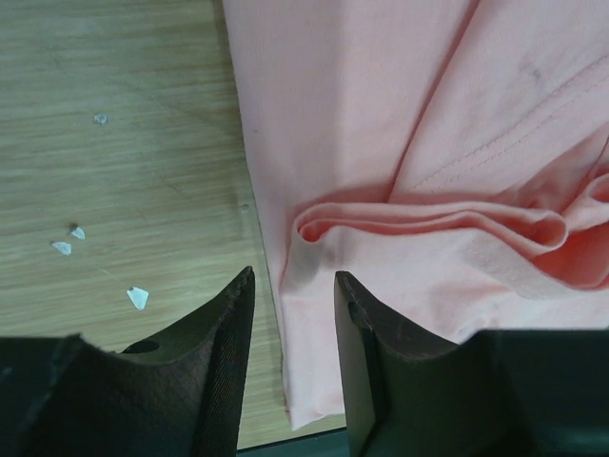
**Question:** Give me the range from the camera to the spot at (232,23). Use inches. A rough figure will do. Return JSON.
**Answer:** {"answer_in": 4}

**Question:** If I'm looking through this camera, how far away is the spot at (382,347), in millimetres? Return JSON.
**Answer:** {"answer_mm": 73}

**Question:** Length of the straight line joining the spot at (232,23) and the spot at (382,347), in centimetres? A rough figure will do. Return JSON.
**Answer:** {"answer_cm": 10}

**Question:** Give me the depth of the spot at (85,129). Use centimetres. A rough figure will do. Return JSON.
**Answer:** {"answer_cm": 12}

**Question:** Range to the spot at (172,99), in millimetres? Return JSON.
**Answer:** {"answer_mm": 120}

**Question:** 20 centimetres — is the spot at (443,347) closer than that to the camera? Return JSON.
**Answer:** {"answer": true}

